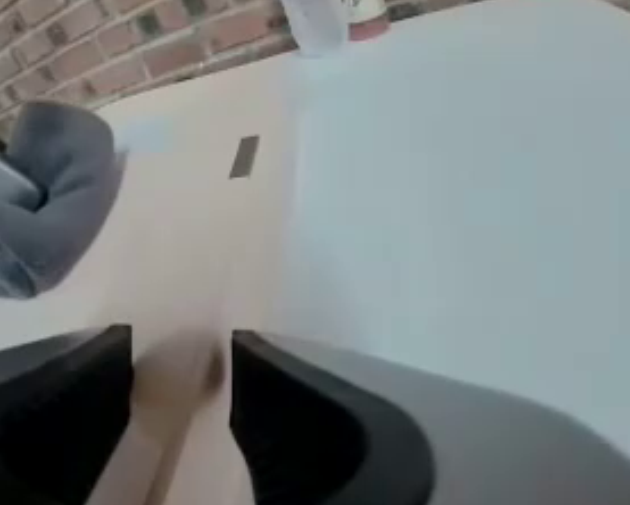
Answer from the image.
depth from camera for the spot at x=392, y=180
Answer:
24.5 cm
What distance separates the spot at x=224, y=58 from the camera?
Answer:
46.3 cm
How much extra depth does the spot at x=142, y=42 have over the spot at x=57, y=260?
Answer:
27.7 cm
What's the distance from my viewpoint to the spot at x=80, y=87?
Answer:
47.1 cm
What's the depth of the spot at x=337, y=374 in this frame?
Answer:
8.8 cm
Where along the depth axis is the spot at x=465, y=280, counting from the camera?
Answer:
18.7 cm
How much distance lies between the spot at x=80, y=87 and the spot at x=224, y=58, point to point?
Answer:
28.9 cm
